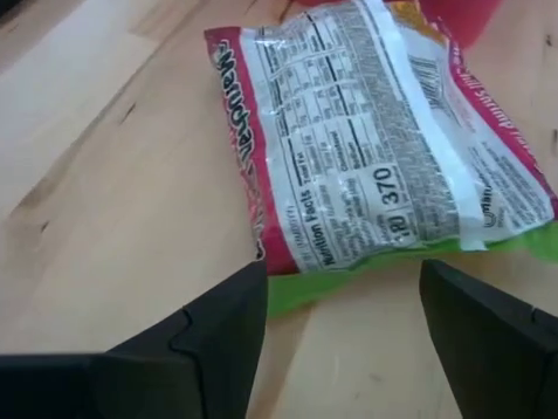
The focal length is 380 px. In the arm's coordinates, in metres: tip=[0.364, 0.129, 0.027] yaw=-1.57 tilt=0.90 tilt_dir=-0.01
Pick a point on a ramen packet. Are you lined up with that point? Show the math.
Ramen packet: at (387, 165)
Spot straight below the gripper: (343, 315)
Gap right in the picture: about 0.013 m
Gap up in the picture: about 0.036 m
Picture right, in the arm's axes = (cos(yaw), sin(yaw)) = (cos(-1.57), sin(-1.57)) = (0.001, -1.000)
Picture up, in the arm's axes = (-sin(yaw), cos(yaw)) = (1.000, 0.001)
Move = gap right * picture right + gap up * picture up = 0.013 * (0.001, -1.000) + 0.036 * (1.000, 0.001) = (0.036, -0.013) m
Target = tip + move = (0.364, 0.129) + (0.036, -0.013) = (0.400, 0.116) m
Distance to move = sqrt(0.036^2 + (-0.013)^2) = 0.038 m
Lined up (within 0.02 m)? 0.038 >= 0.02, so no
